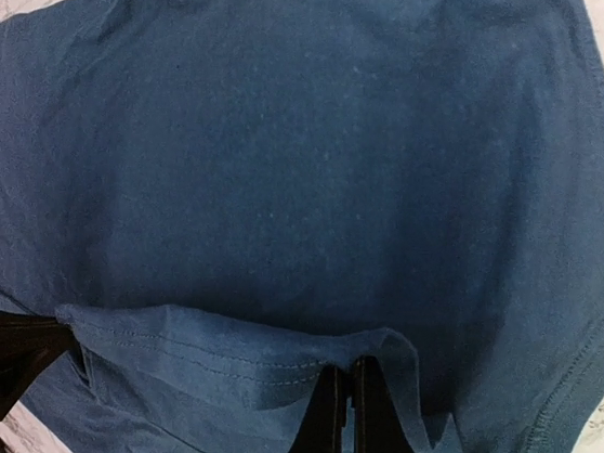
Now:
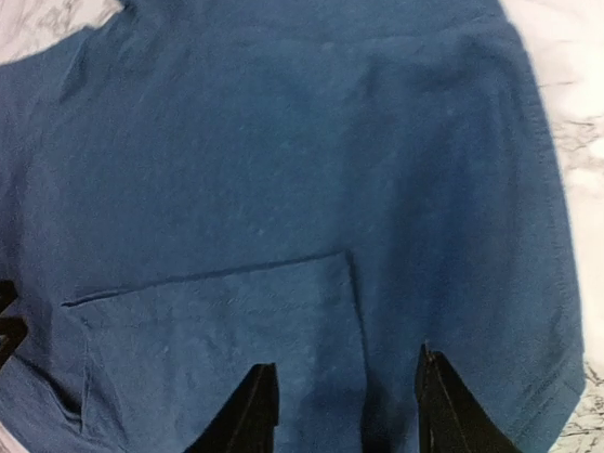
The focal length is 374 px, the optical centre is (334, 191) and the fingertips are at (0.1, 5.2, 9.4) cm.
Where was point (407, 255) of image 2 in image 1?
[477, 178]
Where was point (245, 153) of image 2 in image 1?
[311, 78]
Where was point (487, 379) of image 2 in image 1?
[552, 310]
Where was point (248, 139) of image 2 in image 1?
[315, 64]
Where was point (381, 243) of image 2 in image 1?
[451, 166]
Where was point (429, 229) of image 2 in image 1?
[497, 154]
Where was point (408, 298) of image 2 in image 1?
[478, 222]
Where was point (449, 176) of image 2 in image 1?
[516, 103]
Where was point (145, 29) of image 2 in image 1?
out of view
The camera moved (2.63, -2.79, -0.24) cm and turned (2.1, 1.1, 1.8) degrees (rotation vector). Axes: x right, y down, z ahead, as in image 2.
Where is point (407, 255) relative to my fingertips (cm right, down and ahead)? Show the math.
Match in image 1: (477, 178)
Lens distortion: small
Corrected for the turn = (477, 178) rotated by (-2.1, -1.1, -1.8) degrees = (468, 187)
Shift in y = 187 − 255 = -68 px
Pixels from centre = 187 − 191 = -4 px
Depth = (focal length × move down − pixels from centre × move ahead) / shift = (374 × (-2.79) − (-4) × (-0.24)) / (-68) = (-1043.46 − 0.96) / (-68) = -1044.42 / (-68) = 15.4 cm
Right of the camera = (x − centre x) × depth / focal length = (407 − 334) × 15.4 / 374 = 3.0 cm
Down from the camera = (y − centre y) × depth / focal length = (255 − 191) × 15.4 / 374 = 2.6 cm
Offset = (right, down, depth) − fingertips = (3.0, 2.6, 15.4) − (0.1, 5.2, 9.4) = (2.9, -2.6, 6.0) cm
Between the fingers? no
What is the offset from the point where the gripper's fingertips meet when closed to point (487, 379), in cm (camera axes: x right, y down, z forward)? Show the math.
Match in image 1: (552, 310)
Lens distortion: too large to triangulate
Depth ≈ 13.7 cm
Right of the camera ≈ 6.6 cm
Down from the camera ≈ 8.0 cm
Offset = (right, down, depth) − fingertips = (6.6, 8.0, 13.7) − (0.1, 5.2, 9.4) = (6.5, 2.8, 4.3) cm
Between the fingers? no
